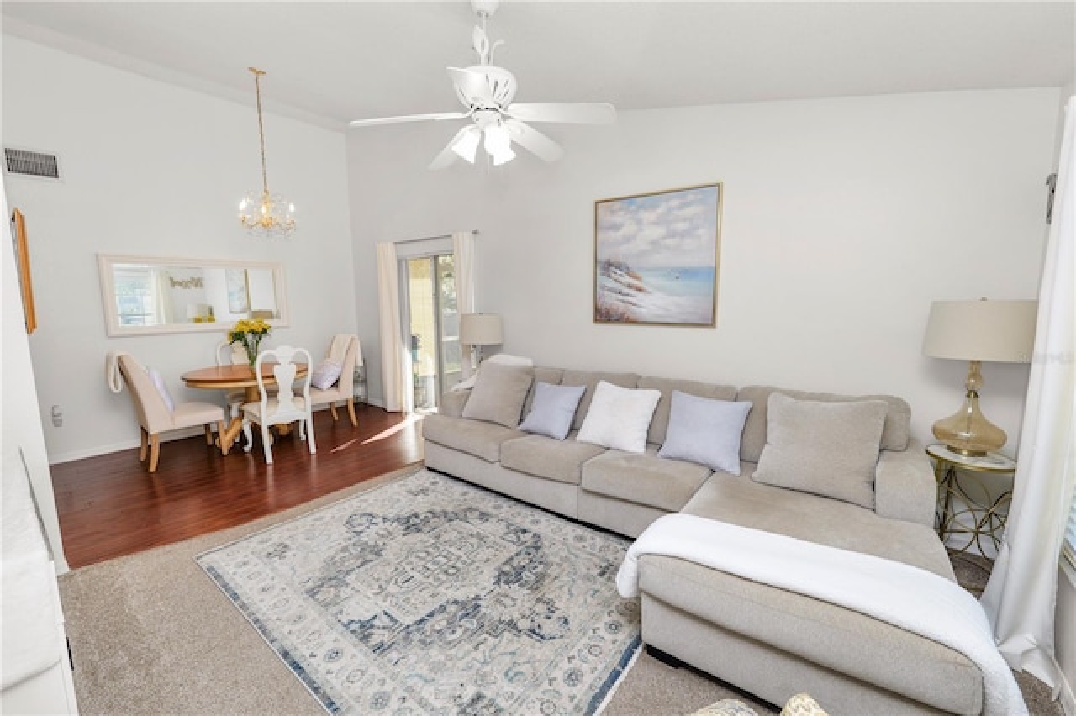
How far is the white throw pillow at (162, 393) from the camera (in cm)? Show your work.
Opposite edges: (149, 369), (173, 411)
Physical size ≈ 39.5 cm
Apparent size = √((173 - 149)² + (411 - 369)²) = 48 px
Focal length ≈ 450 px
Distance from the camera = focal length × physical size / apparent size = 450 × 39.5 / 48 = 370.3 cm
